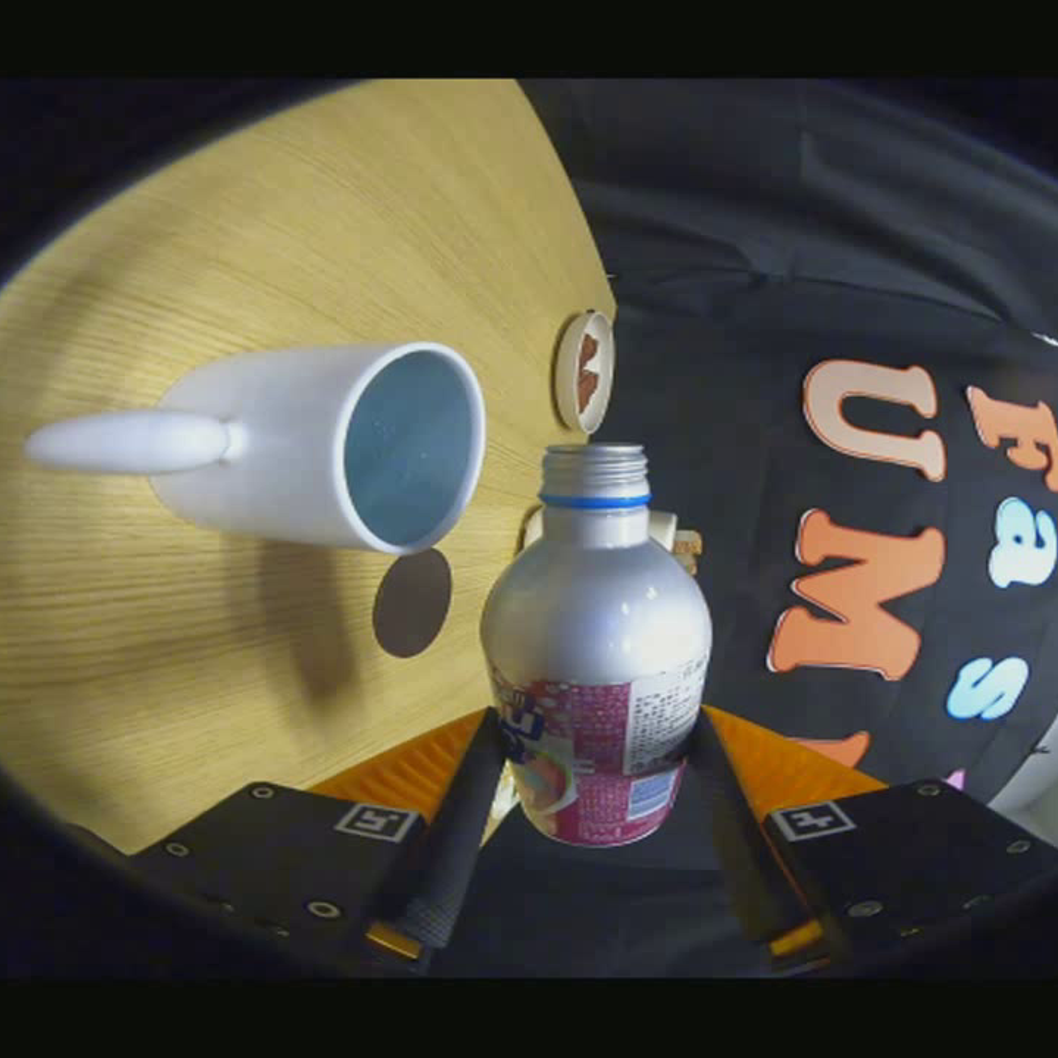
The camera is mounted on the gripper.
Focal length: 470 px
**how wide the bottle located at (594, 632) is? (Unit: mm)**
59 millimeters

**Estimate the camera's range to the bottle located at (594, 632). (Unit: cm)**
11 centimeters

